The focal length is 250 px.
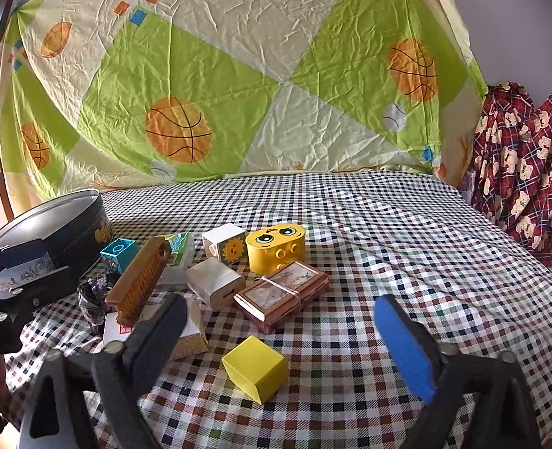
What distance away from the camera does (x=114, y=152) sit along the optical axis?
1.647 feet

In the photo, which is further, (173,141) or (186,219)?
(173,141)

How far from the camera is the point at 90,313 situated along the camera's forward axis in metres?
0.15

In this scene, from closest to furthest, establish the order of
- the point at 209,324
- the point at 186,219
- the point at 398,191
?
the point at 209,324 < the point at 186,219 < the point at 398,191

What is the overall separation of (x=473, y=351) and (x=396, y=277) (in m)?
0.11

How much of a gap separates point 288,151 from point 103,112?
467mm

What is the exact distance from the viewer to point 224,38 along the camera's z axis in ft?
1.30

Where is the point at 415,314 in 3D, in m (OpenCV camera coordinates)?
(0.115, 0.074, 0.169)

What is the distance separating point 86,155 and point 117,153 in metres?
0.12

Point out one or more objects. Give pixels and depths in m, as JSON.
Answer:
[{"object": "checked-cloth counter", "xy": [356, 231], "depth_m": 0.299}]

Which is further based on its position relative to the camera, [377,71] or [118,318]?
[377,71]

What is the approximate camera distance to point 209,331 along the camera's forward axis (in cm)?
17.1

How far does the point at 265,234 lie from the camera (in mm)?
248

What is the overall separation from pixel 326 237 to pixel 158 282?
0.634 ft

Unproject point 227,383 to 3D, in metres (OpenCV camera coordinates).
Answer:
(-0.031, 0.102, 0.132)

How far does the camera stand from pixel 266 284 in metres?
0.20

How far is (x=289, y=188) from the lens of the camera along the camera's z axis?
463mm

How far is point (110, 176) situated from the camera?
53.8 cm
